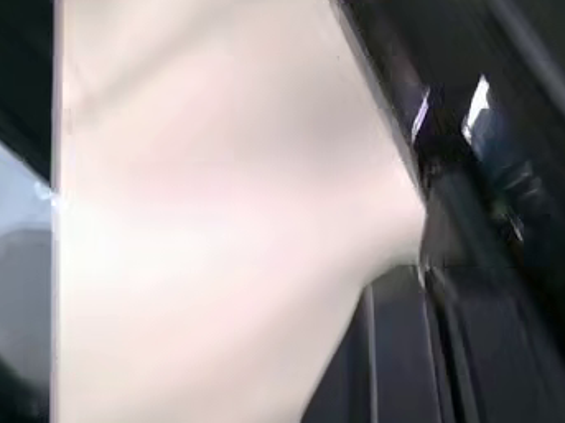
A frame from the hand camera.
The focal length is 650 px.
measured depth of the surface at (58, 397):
6 inches
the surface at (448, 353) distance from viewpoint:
3 inches
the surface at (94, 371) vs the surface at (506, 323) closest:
the surface at (506, 323)
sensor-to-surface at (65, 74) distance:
8 inches
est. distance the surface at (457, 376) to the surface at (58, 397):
4 inches
